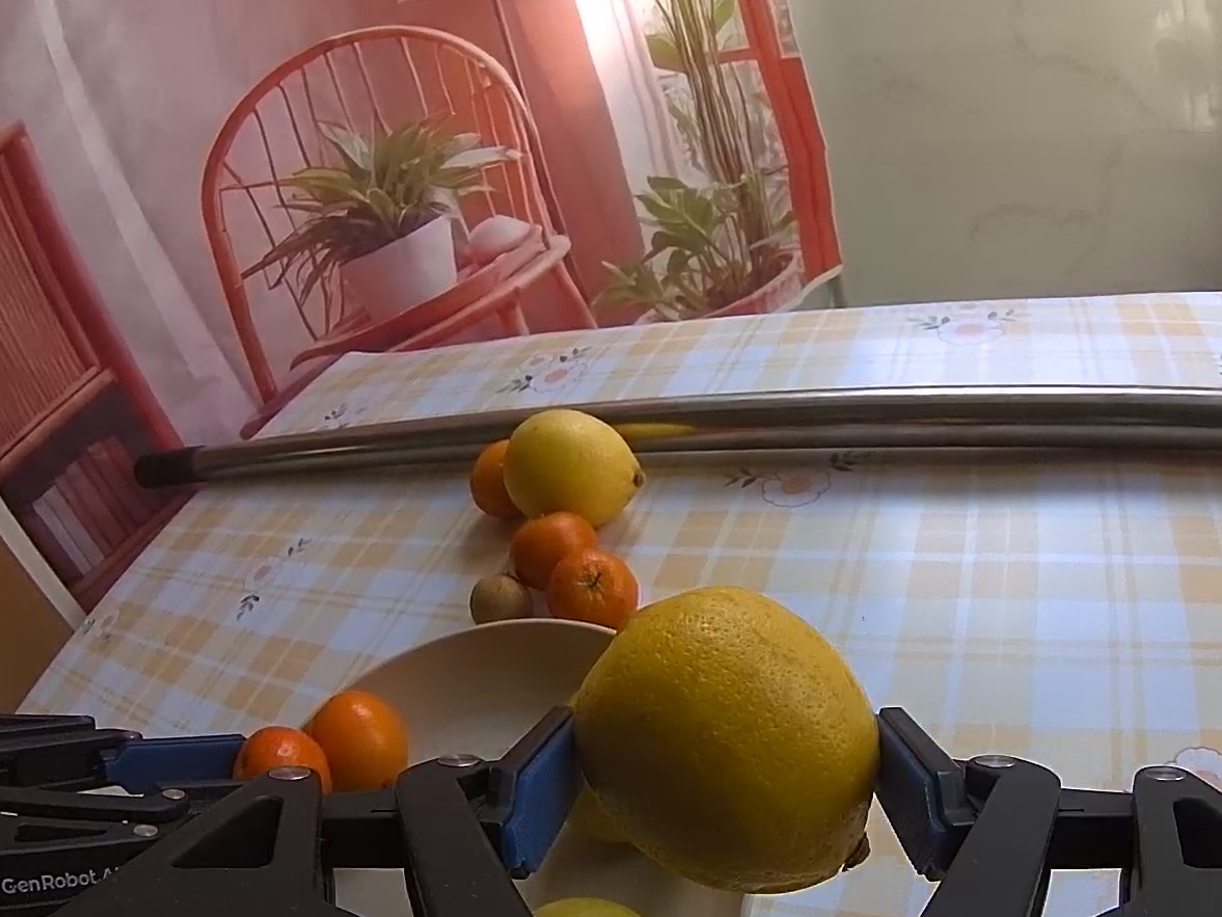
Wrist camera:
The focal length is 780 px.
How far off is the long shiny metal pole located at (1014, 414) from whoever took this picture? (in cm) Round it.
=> That's 32 cm.
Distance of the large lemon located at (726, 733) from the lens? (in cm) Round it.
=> Somewhere near 11 cm.
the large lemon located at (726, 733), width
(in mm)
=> Probably around 53 mm.
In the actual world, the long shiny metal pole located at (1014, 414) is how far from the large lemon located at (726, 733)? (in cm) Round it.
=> The distance is about 25 cm.
